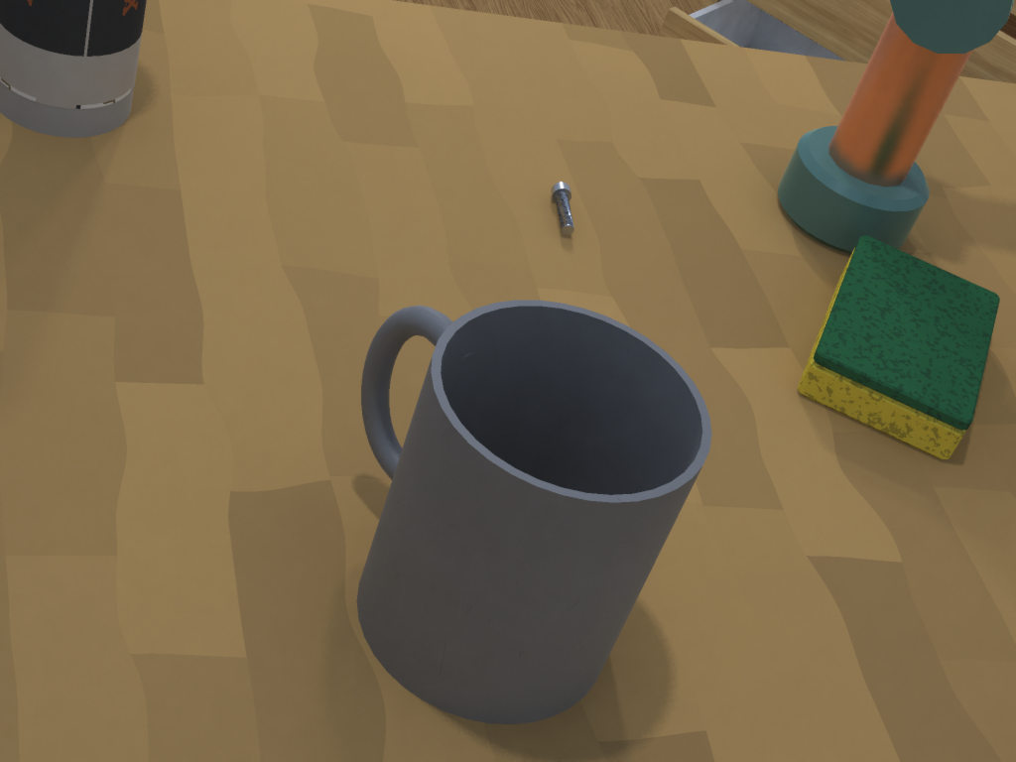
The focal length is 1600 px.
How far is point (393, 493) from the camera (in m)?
0.507
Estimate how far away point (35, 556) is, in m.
0.520
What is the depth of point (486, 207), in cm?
74.0
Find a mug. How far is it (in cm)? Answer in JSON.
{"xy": [502, 544], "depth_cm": 46.9}
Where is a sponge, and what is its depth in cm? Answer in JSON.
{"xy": [903, 347], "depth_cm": 70.3}
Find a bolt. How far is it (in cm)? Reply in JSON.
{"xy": [564, 206], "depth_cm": 74.5}
